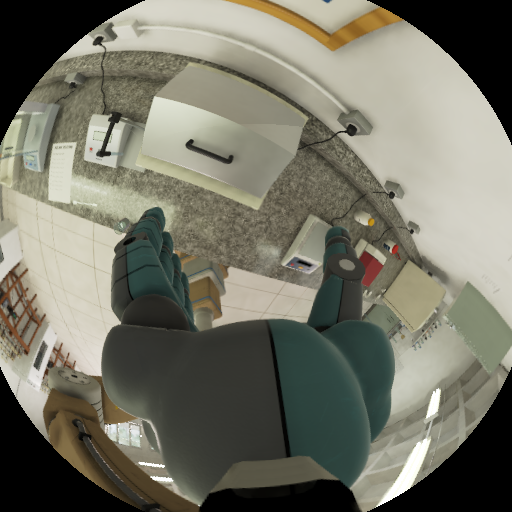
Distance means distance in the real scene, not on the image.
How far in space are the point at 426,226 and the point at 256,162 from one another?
1.067 meters

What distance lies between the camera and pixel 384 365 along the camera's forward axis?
3.3 centimetres

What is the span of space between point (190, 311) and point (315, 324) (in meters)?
0.124

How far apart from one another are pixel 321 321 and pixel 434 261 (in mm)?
1906

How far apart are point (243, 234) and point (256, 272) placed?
0.232 m

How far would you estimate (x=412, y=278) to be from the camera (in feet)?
3.946

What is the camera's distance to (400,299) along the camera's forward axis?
4.166 feet

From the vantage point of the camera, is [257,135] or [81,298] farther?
[81,298]

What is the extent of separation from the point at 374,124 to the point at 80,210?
1219 mm

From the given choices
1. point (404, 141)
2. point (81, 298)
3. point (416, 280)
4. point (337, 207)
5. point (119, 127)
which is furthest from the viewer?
point (81, 298)

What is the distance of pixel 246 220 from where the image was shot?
0.723 meters

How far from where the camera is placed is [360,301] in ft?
0.292

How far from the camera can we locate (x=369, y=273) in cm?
89.1

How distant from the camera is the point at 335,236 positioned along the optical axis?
0.152m

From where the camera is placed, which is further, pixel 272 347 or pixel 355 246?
pixel 355 246

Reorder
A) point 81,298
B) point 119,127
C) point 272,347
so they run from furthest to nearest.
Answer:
point 81,298, point 119,127, point 272,347

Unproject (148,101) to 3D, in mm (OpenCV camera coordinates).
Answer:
(-414, -594, 351)

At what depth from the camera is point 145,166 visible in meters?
0.329

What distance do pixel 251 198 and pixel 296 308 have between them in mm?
2535

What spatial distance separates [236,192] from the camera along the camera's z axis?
1.419 ft

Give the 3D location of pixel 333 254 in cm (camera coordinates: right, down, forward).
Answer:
(6.2, -0.1, 12.4)

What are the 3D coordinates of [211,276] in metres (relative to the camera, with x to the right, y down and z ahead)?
(-0.295, 0.136, 1.083)
